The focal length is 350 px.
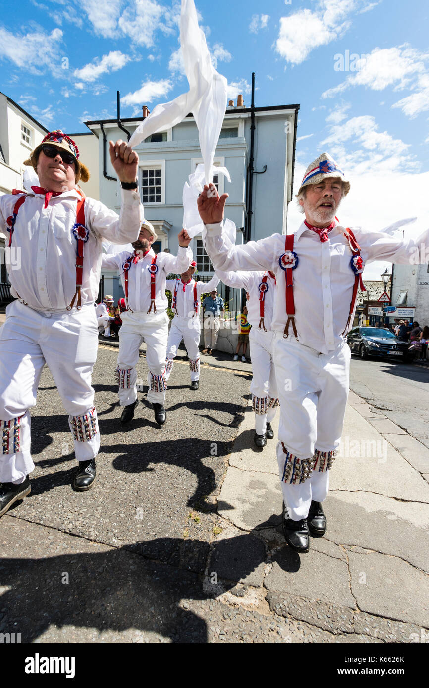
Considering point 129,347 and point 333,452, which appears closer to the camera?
point 333,452

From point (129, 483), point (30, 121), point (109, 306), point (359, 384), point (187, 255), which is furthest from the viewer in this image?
point (30, 121)

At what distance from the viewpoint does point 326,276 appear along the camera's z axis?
2090 mm

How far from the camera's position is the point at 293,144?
58.7ft

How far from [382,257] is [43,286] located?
7.32ft

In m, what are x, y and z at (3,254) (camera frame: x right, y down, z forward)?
(-11.73, -4.99, 19.28)

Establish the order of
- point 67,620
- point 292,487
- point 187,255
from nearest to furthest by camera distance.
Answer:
point 67,620
point 292,487
point 187,255

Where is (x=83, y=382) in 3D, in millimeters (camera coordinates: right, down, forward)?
(-942, 276, 2496)

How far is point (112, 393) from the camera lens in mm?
5102

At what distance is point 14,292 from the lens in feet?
7.89

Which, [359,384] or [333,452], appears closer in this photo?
[333,452]

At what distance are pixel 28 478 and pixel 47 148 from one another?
7.65 feet

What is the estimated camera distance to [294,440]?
82.4 inches

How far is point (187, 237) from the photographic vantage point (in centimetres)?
315

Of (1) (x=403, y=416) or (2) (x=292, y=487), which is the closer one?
(2) (x=292, y=487)

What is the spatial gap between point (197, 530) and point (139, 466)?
96cm

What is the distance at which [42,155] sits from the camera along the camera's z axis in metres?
2.42

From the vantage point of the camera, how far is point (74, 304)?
2.41 metres

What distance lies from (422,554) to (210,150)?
2.69m

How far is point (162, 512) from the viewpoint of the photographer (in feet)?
7.89

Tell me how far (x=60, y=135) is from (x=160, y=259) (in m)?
1.71

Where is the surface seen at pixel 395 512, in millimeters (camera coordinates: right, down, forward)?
(1350, 1258, 2590)

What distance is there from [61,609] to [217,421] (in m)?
2.88
